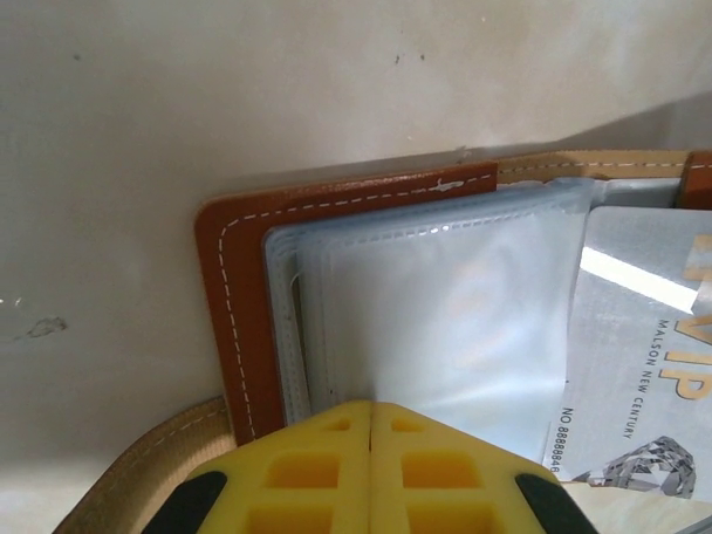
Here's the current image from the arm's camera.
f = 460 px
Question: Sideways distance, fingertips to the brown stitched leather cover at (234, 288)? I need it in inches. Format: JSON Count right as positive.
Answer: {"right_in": -0.9}

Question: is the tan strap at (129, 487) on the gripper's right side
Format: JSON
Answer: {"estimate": false}

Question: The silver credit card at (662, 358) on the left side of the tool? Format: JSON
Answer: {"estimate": false}

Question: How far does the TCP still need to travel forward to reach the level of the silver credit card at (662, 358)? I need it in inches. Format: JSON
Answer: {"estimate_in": 0.7}

